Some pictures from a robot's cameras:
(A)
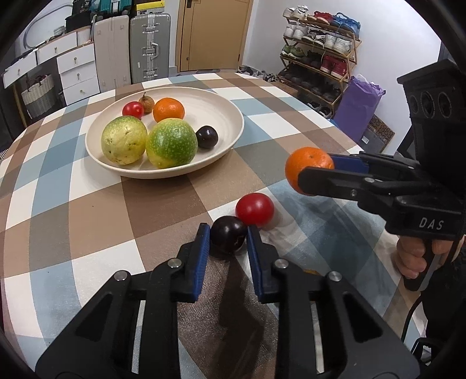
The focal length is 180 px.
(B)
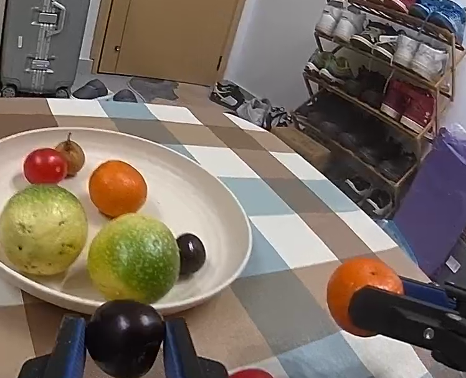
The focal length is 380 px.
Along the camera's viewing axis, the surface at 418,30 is 137.4 centimetres out.
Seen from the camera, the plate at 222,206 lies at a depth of 29.7 centimetres.
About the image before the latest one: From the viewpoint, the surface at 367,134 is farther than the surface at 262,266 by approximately 98.6 centimetres.
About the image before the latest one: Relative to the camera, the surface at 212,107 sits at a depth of 25.5 centimetres.
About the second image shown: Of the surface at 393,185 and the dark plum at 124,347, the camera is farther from the surface at 393,185.
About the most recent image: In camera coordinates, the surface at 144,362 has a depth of 10.9 centimetres.
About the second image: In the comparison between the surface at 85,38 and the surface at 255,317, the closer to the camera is the surface at 255,317.
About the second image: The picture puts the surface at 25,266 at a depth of 16.9 centimetres.
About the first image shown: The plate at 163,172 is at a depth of 13.8 centimetres.
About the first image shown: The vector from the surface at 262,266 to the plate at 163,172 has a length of 10.2 centimetres.
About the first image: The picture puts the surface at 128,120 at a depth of 14.2 centimetres.
